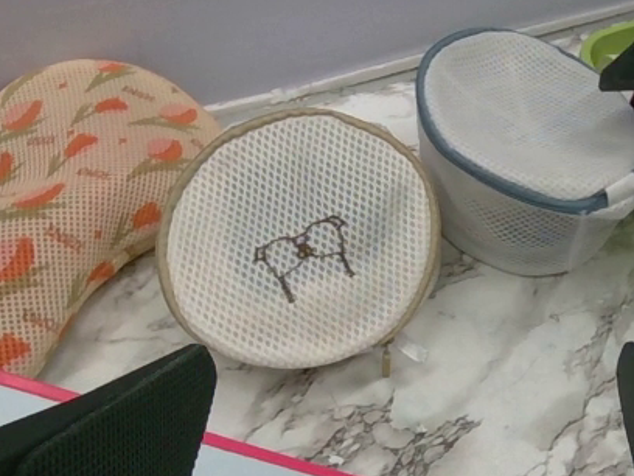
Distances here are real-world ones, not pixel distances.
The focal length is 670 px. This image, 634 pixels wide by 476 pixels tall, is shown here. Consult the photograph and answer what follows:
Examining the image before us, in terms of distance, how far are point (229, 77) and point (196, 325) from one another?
287mm

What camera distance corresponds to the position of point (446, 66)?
1.465 ft

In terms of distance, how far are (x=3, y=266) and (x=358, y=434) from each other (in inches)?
8.71

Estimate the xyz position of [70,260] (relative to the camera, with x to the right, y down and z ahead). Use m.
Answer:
(-0.141, 0.014, 0.429)

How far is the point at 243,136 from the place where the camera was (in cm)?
42.1

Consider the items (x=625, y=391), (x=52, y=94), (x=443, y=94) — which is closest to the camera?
(x=625, y=391)

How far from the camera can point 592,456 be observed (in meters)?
0.39

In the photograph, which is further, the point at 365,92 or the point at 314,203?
the point at 365,92

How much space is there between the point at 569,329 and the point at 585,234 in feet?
0.26

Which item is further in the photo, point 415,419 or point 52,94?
point 52,94

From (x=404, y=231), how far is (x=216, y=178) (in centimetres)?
11.5

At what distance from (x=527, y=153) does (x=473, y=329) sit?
0.13 m

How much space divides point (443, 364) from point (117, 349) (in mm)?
206

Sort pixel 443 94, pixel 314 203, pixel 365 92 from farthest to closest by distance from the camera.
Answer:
pixel 365 92 > pixel 443 94 > pixel 314 203

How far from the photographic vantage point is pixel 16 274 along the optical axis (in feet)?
1.36

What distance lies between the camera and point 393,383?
42.6 cm

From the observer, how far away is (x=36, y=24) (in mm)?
516

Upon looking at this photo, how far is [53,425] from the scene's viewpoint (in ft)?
0.33

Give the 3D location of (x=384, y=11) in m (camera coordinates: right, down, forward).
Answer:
(0.065, -0.209, 0.635)

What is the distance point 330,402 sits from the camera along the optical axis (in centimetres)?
41.9

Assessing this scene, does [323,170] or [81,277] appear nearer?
[323,170]

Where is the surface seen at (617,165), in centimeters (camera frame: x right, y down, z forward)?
(18.4, -4.5, 39.1)

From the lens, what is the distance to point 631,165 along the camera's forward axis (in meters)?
0.39
